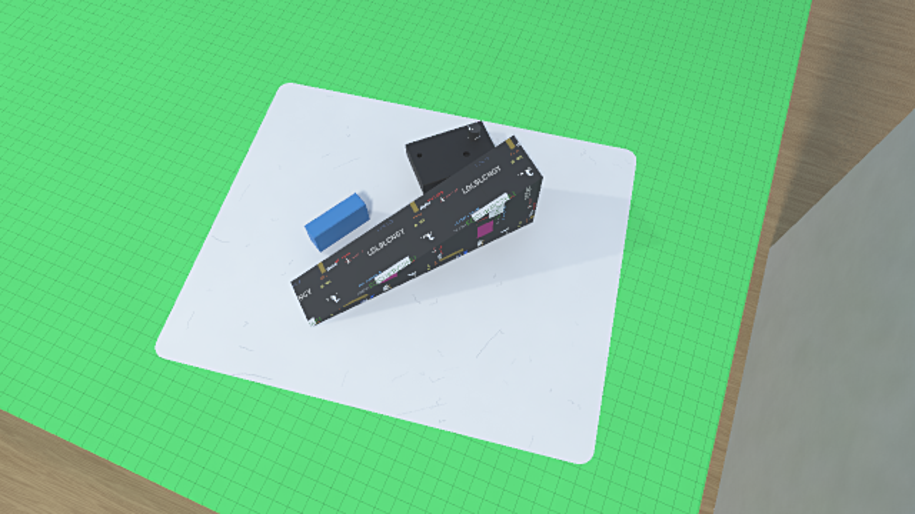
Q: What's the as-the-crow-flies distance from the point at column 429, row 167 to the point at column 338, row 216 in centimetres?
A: 9.1 centimeters.
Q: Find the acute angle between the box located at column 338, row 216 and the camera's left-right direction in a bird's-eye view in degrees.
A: 39°.
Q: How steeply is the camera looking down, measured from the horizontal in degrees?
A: 64°.
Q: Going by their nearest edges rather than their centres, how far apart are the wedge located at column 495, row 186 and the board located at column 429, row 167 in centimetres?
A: 1.4 centimeters.
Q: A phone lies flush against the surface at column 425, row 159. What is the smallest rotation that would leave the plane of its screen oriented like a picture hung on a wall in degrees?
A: 88°.
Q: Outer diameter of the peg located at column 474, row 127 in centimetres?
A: 1.1 centimeters.
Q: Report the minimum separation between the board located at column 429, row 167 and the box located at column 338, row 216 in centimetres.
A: 5.1 centimeters.
